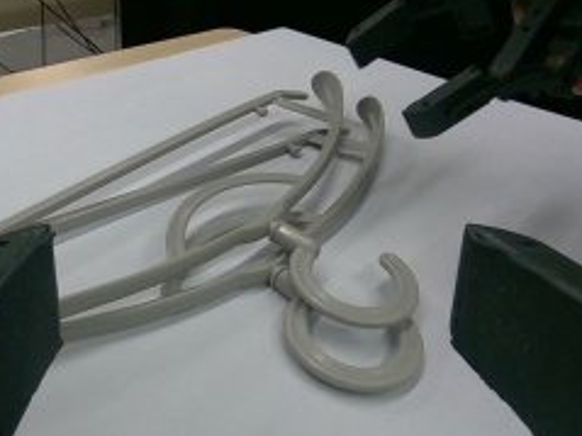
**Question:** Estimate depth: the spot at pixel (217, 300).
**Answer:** Depth: 27 cm.

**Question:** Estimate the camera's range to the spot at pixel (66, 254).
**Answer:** The camera is 28 cm from the spot at pixel (66, 254).

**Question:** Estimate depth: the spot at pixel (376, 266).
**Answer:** Estimated at 31 cm.

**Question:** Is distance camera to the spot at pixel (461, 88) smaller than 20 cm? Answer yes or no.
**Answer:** no

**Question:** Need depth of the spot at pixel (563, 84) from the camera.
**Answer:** It's 27 cm away.

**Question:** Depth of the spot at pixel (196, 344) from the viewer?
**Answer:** The depth is 24 cm.

